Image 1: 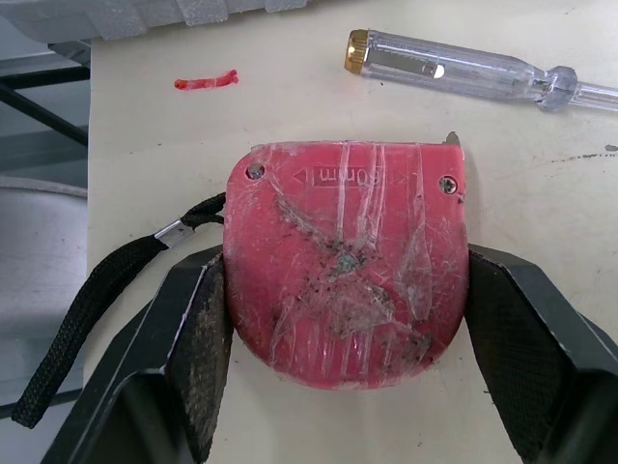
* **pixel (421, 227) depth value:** 8.7 cm.
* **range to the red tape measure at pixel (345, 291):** 8.3 cm.
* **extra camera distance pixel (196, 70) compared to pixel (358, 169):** 4.4 cm.
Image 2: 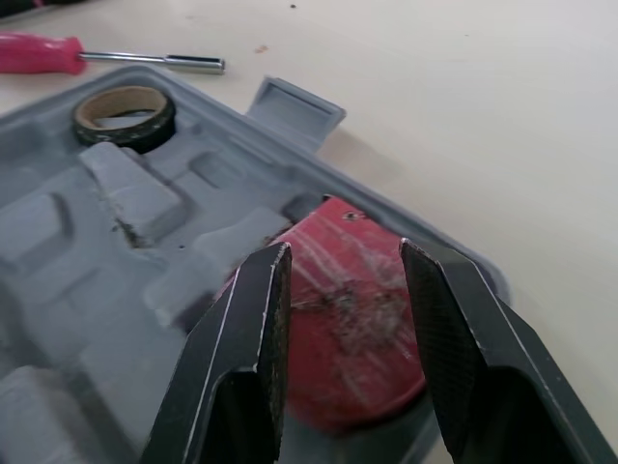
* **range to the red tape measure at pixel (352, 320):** 10.0 cm.
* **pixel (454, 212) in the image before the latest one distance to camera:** 8.8 cm.
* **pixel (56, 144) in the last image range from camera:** 17.2 cm.
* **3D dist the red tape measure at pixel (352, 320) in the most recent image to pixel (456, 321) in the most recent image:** 3.9 cm.
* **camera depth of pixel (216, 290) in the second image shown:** 11.4 cm.
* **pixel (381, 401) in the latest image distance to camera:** 8.6 cm.
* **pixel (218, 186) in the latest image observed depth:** 15.6 cm.
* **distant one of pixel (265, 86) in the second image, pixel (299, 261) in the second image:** Pixel (265, 86) in the second image.
